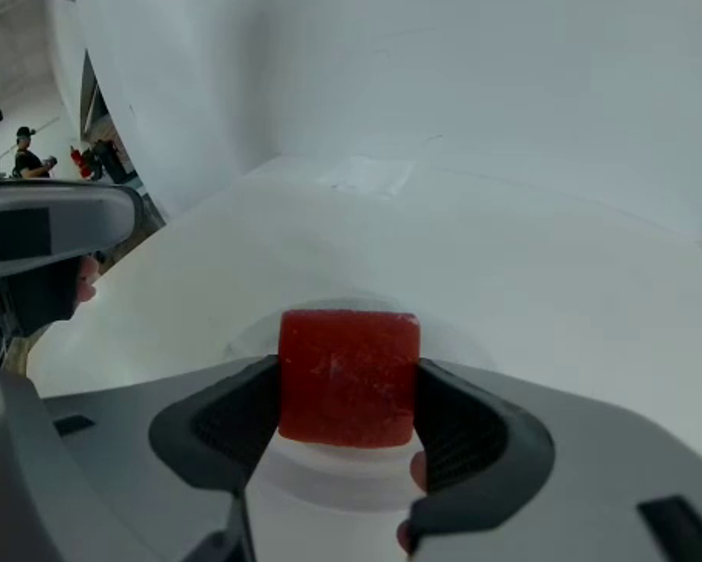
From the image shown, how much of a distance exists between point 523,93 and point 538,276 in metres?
0.209

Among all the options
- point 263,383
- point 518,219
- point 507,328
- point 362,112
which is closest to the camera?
point 263,383

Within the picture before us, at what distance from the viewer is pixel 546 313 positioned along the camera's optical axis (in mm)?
153

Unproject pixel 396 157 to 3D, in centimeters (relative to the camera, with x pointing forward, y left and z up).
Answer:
(32.7, -7.2, 19.2)

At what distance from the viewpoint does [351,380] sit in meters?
0.092

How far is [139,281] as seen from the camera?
24.8cm

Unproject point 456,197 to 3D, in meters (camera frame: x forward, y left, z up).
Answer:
(0.257, -0.130, 0.099)

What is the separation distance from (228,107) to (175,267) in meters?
0.432

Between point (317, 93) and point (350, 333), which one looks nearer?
point (350, 333)

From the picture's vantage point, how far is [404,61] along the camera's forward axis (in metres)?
0.213

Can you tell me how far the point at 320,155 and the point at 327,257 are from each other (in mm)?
276

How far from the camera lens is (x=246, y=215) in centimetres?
30.2

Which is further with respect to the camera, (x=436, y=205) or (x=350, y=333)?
(x=436, y=205)

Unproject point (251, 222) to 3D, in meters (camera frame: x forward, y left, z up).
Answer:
(0.291, 0.134, 0.075)

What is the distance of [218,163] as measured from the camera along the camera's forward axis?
1.792ft

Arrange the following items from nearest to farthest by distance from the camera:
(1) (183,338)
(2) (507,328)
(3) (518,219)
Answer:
(2) (507,328) < (1) (183,338) < (3) (518,219)

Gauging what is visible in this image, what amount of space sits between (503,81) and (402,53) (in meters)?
0.130

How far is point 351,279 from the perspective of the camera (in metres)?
0.209

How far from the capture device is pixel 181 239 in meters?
0.291

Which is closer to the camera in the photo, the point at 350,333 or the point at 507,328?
the point at 350,333

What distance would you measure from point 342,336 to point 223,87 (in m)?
0.612

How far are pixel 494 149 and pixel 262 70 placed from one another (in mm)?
427

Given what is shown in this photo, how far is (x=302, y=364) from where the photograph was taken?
0.095 m
